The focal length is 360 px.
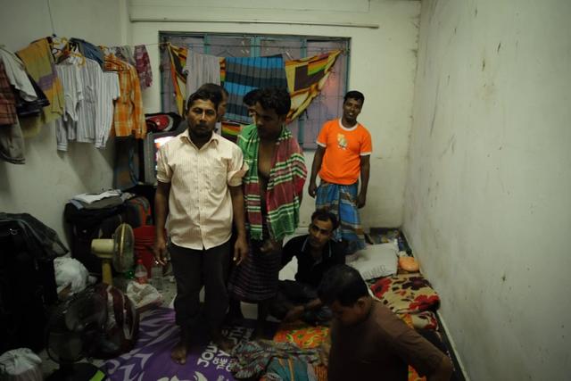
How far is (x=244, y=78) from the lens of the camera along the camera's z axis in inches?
163

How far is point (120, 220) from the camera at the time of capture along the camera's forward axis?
10.9 feet

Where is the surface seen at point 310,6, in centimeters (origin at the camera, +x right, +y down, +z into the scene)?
(28, -208, 410)

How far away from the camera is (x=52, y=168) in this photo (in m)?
3.04

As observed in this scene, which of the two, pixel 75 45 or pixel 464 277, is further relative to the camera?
pixel 75 45

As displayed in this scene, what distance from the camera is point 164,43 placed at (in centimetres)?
419

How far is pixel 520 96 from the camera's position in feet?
5.43

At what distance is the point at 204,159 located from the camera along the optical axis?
1.89 metres

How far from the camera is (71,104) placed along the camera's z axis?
9.84 ft

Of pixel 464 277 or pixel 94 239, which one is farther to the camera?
pixel 94 239

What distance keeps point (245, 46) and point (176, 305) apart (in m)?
3.16

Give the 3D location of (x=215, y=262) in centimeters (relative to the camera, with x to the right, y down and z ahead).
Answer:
(-39, 40, 203)

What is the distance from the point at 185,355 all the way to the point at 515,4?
257cm

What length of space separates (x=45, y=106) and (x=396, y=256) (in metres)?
3.22

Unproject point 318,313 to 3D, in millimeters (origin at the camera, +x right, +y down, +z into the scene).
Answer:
(226, 853, 2512)

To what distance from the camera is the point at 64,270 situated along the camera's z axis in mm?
2754

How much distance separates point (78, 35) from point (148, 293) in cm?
243

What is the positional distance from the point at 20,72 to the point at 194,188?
1.42m

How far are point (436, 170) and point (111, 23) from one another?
3.63 meters

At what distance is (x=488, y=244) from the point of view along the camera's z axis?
6.26ft

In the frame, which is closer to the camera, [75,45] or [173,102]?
[75,45]

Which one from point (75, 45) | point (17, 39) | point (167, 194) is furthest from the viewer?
point (75, 45)

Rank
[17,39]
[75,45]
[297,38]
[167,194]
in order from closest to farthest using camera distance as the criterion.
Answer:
1. [167,194]
2. [17,39]
3. [75,45]
4. [297,38]
